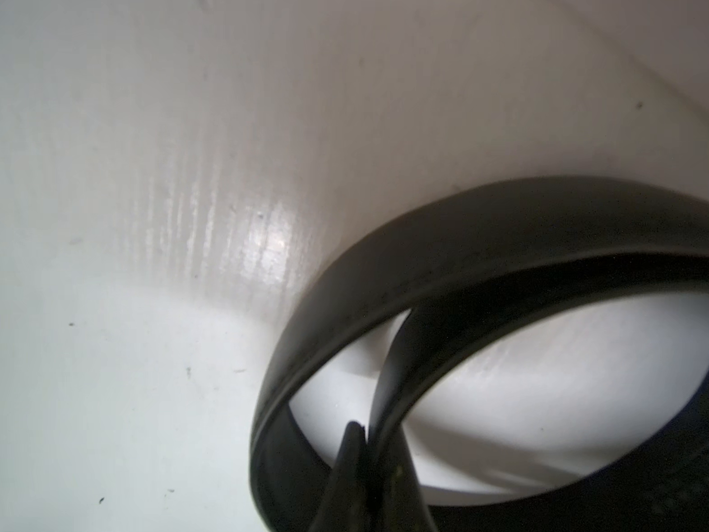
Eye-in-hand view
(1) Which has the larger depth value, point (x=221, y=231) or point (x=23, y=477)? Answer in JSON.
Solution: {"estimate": "point (x=23, y=477)"}
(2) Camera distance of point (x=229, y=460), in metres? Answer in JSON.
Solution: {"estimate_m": 0.136}
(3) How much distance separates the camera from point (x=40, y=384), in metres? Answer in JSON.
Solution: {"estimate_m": 0.114}
